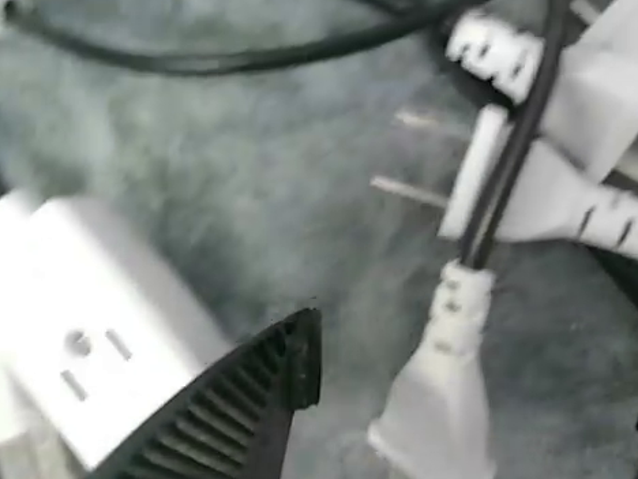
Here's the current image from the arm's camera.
I'd like to know the distance between the spot at (150, 18) and the white two-prong plug at (442, 405). I need it in inches. Answer in JSON.
=> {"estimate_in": 3.8}
What depth would a depth sensor at the camera report for the spot at (356, 38)? I need it in inches. Answer in JSON.
=> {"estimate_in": 4.4}
Identify the one closer to the camera: the white two-prong plug at (442, 405) or the spot at (71, 184). Answer in JSON.
=> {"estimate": "white two-prong plug at (442, 405)"}
From where this photo was taken, how far away is the spot at (44, 269)? I need it in inches. Answer in JSON.
=> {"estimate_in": 4.6}
Need depth of the spot at (599, 220) from the camera. I need it in inches. Answer in JSON.
=> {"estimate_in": 4.1}
How much distance separates the camera from the spot at (150, 18)? I need it in inches. Answer in JSON.
=> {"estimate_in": 5.1}
I want to know how far the spot at (44, 269) is from the spot at (165, 333). I need it in inches. Answer in JSON.
=> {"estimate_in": 1.0}
